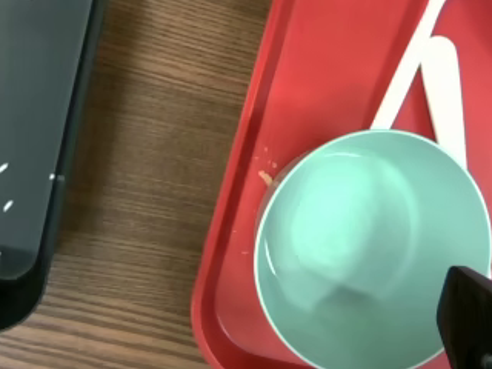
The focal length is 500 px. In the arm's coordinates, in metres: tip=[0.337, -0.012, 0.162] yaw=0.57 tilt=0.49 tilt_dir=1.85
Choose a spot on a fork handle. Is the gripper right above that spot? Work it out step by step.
Fork handle: pixel (391, 105)
Going straight down, the gripper lands at: (152, 181)
Offset right in the image ≈ 0.133 m
Offset up in the image ≈ 0.042 m
Image right, in the arm's axes = (cos(yaw), sin(yaw)) = (cos(0.57), sin(0.57)) = (0.842, 0.540)
Image up, in the arm's axes = (-sin(yaw), cos(yaw)) = (-0.540, 0.842)
Move = offset right × image right + offset up × image up = 0.133 × (0.842, 0.540) + 0.042 × (-0.540, 0.842) = (0.089, 0.107) m
New position = tip + move = (0.337, -0.012) + (0.089, 0.107) = (0.426, 0.095) m
Distance to move = √(0.089² + 0.107²) = 0.139 m
Lined up (within 0.02 m)? 0.139 ≥ 0.02, so no
